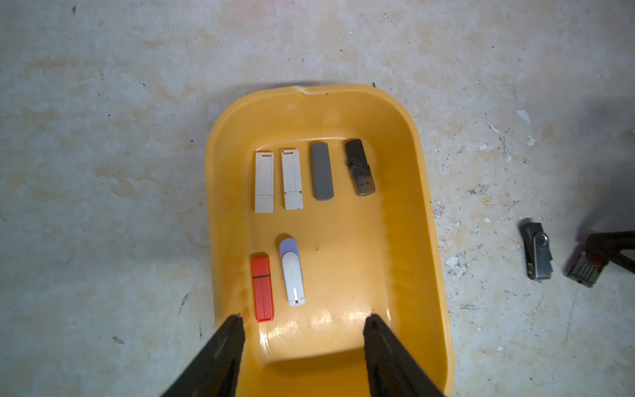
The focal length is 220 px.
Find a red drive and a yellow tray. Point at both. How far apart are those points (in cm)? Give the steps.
Red drive: at (261, 273), depth ≈ 21.1 cm
Yellow tray: at (367, 240), depth ≈ 22.6 cm
Gap in the image plane ≈ 10.8 cm
Depth gap = 22.6 - 21.1 = 1.5 cm
Distance = sqrt(gap in the image plane^2 + depth gap^2) = sqrt(10.8^2 + 1.5^2) = 10.9 cm
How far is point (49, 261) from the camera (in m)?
0.21
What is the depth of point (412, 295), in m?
0.20
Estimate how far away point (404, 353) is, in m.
0.07
